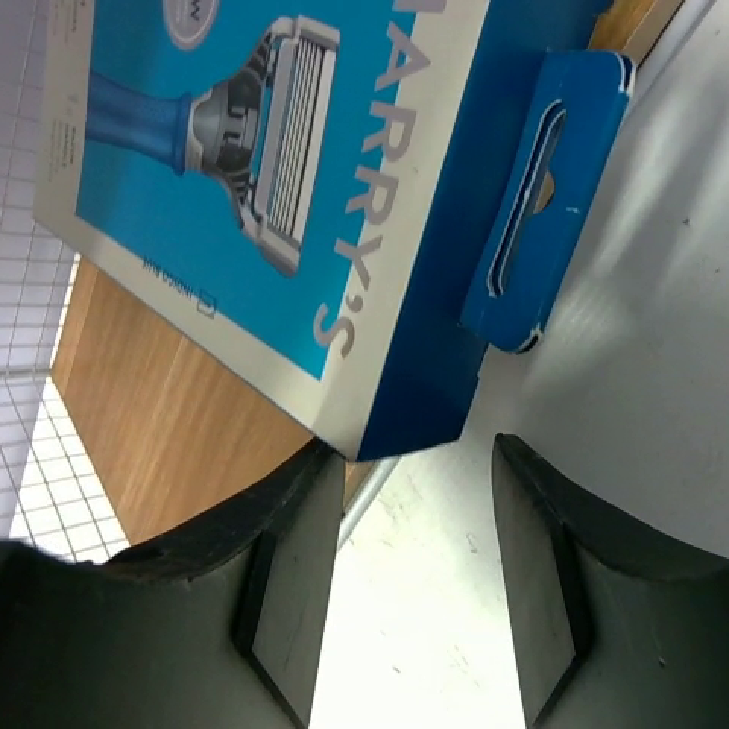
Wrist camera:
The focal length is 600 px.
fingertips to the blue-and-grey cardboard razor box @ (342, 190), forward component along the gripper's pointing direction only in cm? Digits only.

1.7

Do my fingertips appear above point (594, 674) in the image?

yes

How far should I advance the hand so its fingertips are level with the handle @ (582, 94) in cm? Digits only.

1.4

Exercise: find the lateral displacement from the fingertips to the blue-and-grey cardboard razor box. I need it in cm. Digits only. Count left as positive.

1.2

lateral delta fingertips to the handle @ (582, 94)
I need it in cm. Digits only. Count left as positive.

-3.0

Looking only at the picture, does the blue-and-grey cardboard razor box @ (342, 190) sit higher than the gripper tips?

yes

